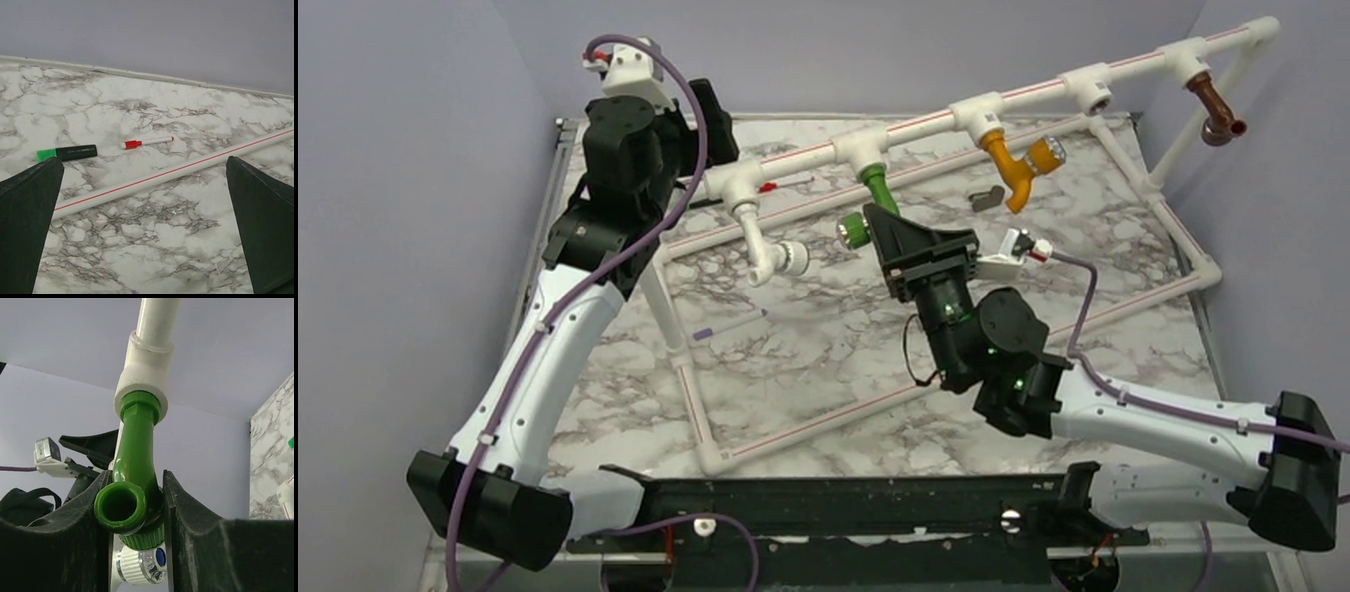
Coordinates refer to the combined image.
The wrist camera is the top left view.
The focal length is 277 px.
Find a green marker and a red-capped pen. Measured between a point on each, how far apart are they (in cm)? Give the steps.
Green marker: at (66, 154), depth: about 49.7 cm
Red-capped pen: at (149, 142), depth: about 56.1 cm
Difference in the image plane: about 14.8 cm
Depth difference = 56.1 - 49.7 = 6.4 cm
Total distance = sqrt(difference in the image plane^2 + depth difference^2) = sqrt(14.8^2 + 6.4^2) = 16.1 cm
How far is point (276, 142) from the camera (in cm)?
63.2
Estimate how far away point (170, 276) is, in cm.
45.3
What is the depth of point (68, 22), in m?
0.527
